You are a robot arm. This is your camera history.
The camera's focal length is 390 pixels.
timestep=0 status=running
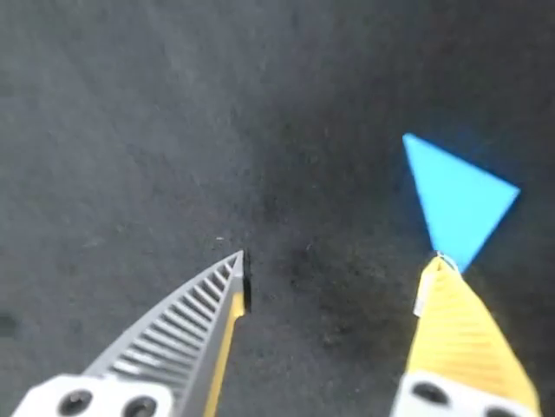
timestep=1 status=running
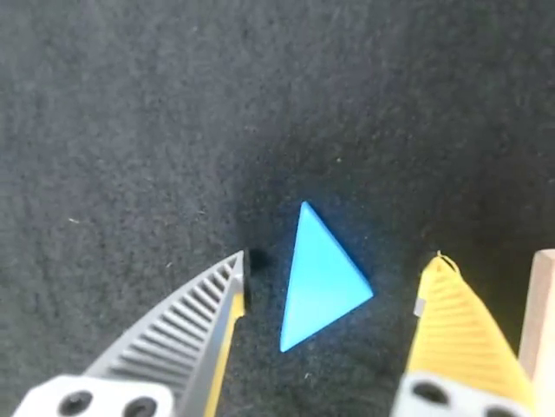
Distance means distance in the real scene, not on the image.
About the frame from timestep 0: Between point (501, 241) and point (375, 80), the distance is 6.0 cm.
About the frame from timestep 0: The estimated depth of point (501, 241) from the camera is 11.7 cm.
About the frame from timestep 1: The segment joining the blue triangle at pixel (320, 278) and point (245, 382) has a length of 4.6 cm.
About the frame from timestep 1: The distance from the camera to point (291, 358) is 12.8 cm.
